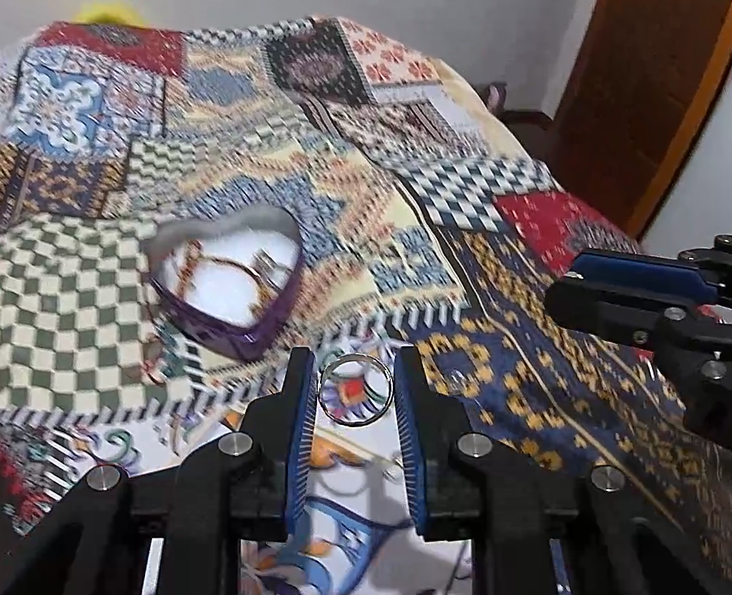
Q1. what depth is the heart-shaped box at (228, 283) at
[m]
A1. 0.252 metres, roughly.

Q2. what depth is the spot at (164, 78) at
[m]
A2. 0.515 metres, roughly.

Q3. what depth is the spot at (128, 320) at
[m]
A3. 0.246 metres, roughly.

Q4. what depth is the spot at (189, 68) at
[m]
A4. 0.561 metres, roughly.

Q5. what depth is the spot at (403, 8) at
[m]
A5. 1.344 metres, roughly.

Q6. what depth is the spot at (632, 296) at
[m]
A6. 0.127 metres, roughly.

